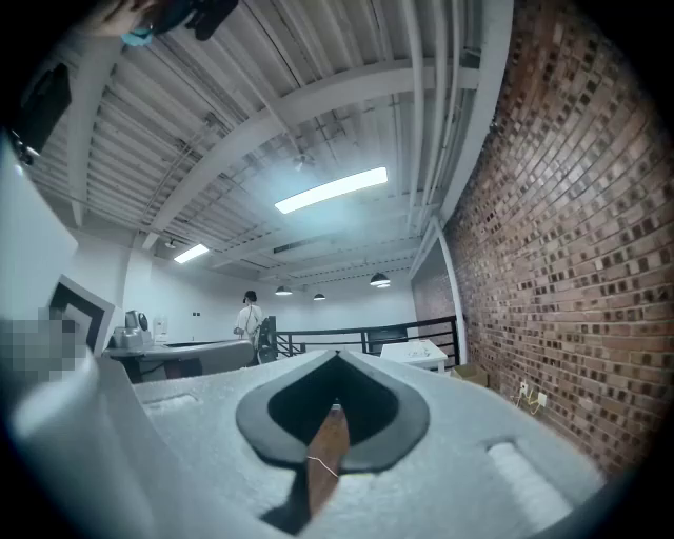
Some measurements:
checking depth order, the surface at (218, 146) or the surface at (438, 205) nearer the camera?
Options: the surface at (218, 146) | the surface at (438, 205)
the surface at (218, 146)
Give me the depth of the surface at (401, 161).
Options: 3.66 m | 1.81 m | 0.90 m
1.81 m
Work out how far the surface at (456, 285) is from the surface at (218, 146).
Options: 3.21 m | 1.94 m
3.21 m
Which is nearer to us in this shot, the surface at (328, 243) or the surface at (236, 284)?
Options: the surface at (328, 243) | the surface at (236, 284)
the surface at (328, 243)
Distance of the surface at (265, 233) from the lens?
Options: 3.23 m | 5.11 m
3.23 m
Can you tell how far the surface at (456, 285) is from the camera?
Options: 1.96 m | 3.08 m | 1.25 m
1.96 m
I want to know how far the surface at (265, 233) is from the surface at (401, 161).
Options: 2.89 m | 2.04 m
2.89 m
